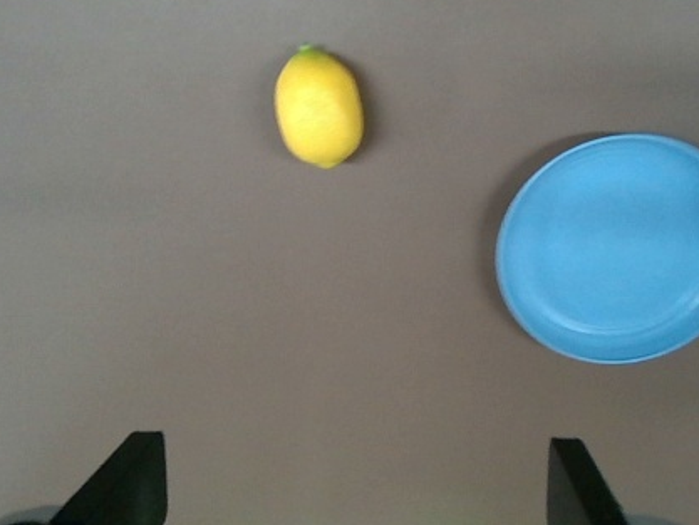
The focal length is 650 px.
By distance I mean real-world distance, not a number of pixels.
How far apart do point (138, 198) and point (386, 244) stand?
0.22 meters

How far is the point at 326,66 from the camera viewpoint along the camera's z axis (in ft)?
1.54

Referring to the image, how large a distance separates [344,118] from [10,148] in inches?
12.08

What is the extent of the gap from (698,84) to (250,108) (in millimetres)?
352

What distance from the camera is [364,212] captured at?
21.66 inches

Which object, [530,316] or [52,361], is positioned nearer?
[530,316]

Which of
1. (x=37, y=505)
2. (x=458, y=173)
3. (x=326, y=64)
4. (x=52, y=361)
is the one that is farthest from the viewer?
(x=37, y=505)

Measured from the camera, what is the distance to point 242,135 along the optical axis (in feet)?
1.77

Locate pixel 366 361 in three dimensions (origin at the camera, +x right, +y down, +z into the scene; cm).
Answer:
(1.7, 9.0, 60.4)

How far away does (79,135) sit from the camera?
0.56 meters

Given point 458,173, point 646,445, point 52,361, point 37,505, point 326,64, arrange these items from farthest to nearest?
point 37,505
point 52,361
point 646,445
point 458,173
point 326,64

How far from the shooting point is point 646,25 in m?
0.46

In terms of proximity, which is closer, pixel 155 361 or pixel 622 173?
pixel 622 173

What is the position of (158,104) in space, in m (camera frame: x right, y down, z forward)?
(-0.157, -0.130, 0.541)

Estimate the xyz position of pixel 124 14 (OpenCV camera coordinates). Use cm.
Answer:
(-17.7, -19.7, 51.6)

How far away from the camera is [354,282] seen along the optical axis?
57.6cm

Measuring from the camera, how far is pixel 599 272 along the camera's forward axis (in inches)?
20.99

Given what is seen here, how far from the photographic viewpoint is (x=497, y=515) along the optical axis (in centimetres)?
64.9

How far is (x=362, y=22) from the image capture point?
49.1 centimetres

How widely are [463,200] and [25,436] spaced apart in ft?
1.67

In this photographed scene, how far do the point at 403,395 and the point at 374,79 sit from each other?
0.949 feet

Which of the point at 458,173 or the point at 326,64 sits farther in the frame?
the point at 458,173

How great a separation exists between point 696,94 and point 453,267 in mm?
237
